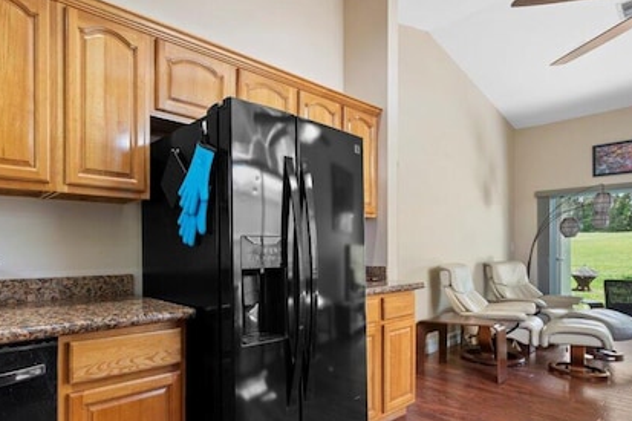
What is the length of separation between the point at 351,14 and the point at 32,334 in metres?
3.45

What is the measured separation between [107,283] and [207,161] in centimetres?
97

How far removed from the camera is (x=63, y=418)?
1244 mm

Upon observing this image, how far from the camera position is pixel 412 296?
293 centimetres

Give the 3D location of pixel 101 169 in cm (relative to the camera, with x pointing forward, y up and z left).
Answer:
(176, 19, 97)

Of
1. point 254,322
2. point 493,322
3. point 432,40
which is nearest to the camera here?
point 254,322

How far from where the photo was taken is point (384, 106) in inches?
135

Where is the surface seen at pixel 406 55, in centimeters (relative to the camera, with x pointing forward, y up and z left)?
(469, 161, -91)

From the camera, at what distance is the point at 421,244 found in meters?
4.75

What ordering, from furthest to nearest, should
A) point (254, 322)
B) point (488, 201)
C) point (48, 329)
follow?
point (488, 201) > point (254, 322) > point (48, 329)

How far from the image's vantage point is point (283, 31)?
3.25 m

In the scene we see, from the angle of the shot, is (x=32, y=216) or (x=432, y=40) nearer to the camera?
(x=32, y=216)

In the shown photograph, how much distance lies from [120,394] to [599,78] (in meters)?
6.14

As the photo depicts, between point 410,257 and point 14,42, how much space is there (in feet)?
12.8

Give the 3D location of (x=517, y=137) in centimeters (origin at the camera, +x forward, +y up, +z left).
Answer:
(691, 108, -303)

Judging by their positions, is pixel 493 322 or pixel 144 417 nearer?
pixel 144 417

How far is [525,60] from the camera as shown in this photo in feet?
17.4

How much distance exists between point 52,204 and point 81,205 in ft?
0.45

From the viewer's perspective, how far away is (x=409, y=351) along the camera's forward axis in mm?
2880

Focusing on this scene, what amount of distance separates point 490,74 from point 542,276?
3.02m

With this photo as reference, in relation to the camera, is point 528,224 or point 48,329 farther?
point 528,224

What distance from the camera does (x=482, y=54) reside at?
17.5 feet

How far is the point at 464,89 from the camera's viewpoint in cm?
566
